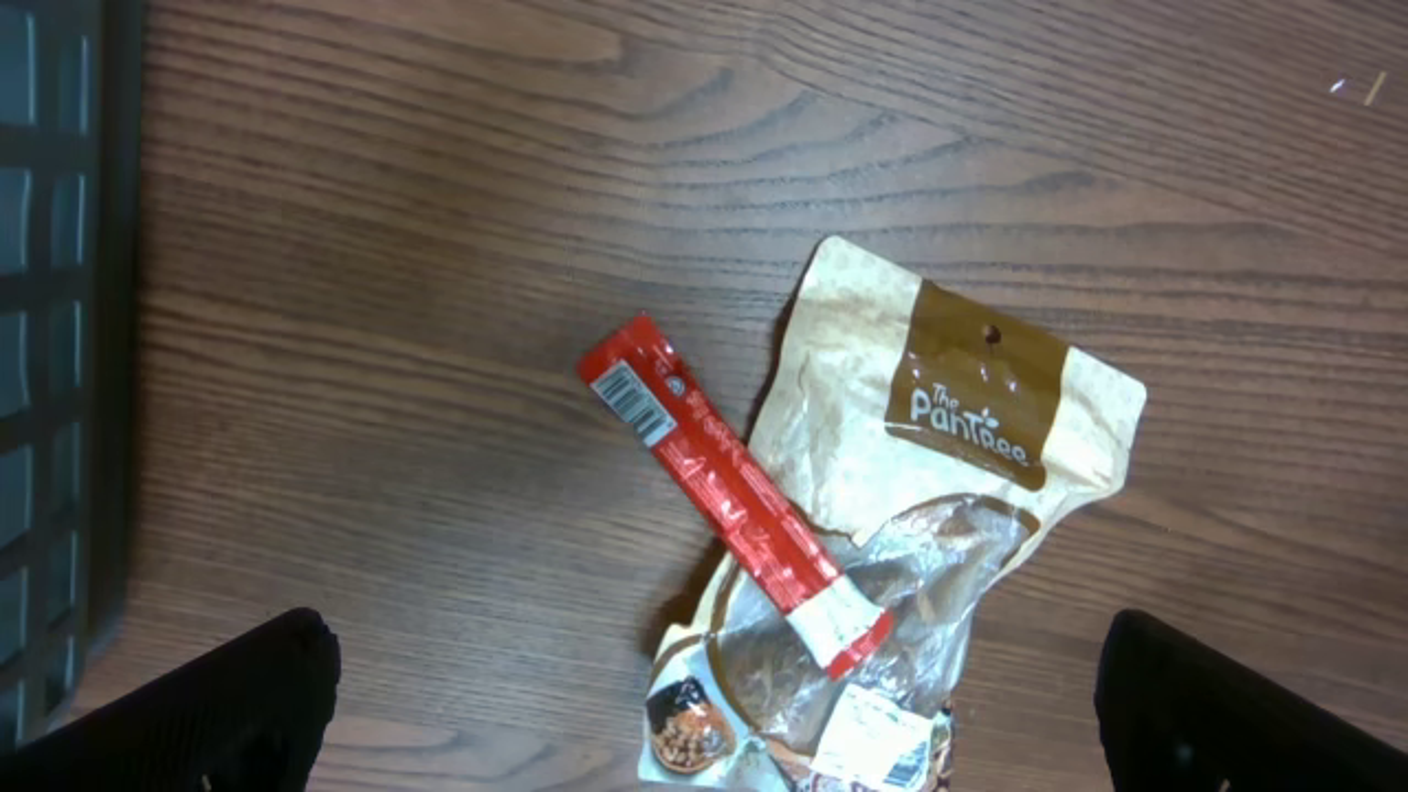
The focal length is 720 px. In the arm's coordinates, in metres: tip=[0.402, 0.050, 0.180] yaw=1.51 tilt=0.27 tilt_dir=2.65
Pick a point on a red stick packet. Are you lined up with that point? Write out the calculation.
Red stick packet: at (632, 370)
Going straight down, the gripper lands at: (651, 390)
Gap right in the picture ≈ -0.006 m
Gap up in the picture ≈ 0.007 m
Picture right, in the arm's axes = (cos(yaw), sin(yaw)) = (cos(1.51), sin(1.51)) = (0.061, 0.998)
Picture up, in the arm's axes = (-sin(yaw), cos(yaw)) = (-0.998, 0.061)
Move = gap right * picture right + gap up * picture up = -0.006 * (0.061, 0.998) + 0.007 * (-0.998, 0.061) = (-0.007, -0.006) m
Target = tip + move = (0.402, 0.050) + (-0.007, -0.006) = (0.395, 0.044) m
Length of the move = sqrt((-0.007)^2 + (-0.006)^2) = 0.009 m
Lined up (within 0.02 m)? 0.009 < 0.02, so yes
